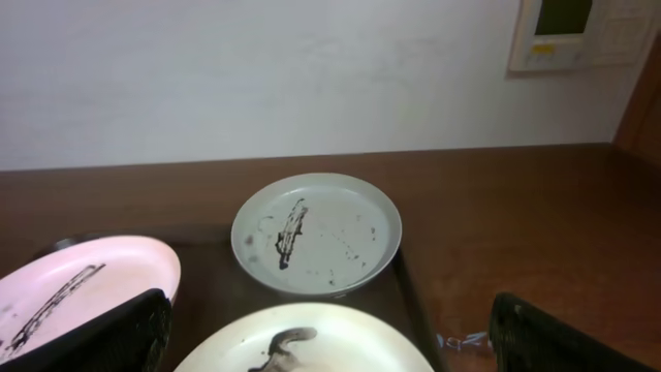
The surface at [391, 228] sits 378 mm from the camera.
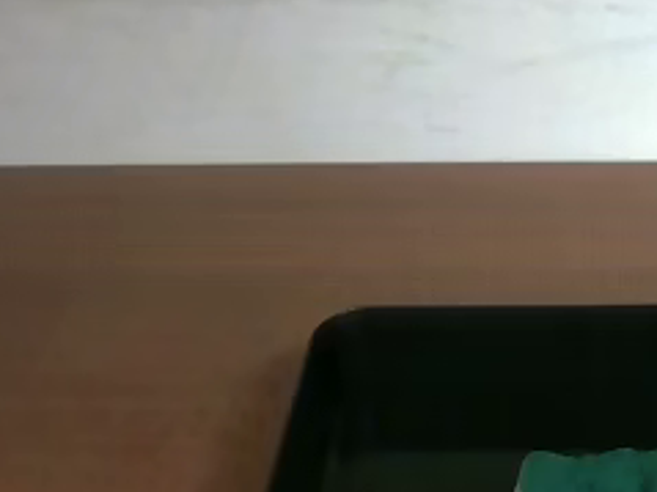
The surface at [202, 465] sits 376 mm from the camera.
